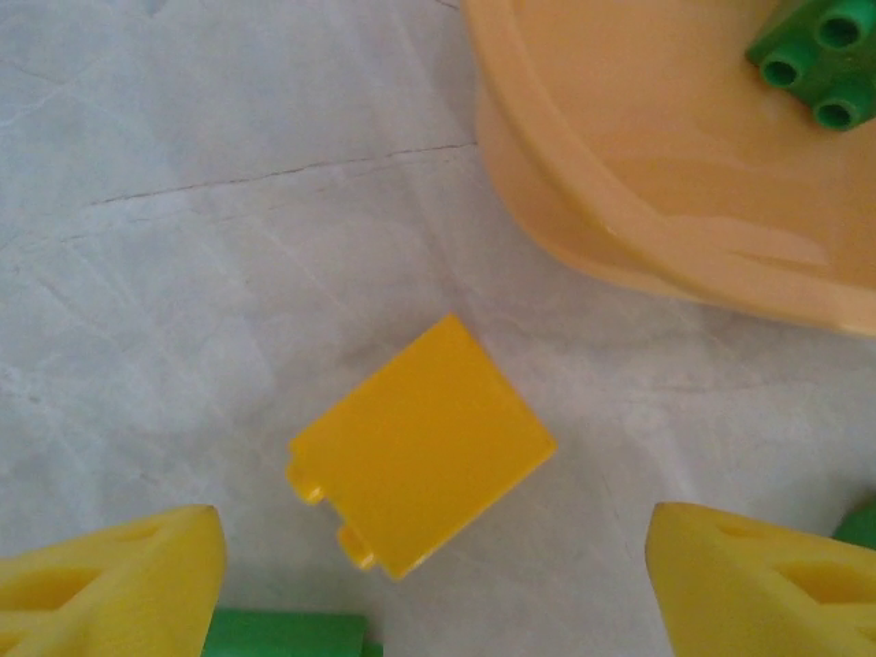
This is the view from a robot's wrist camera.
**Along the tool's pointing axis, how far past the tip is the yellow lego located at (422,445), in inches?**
Estimated 0.4 in.

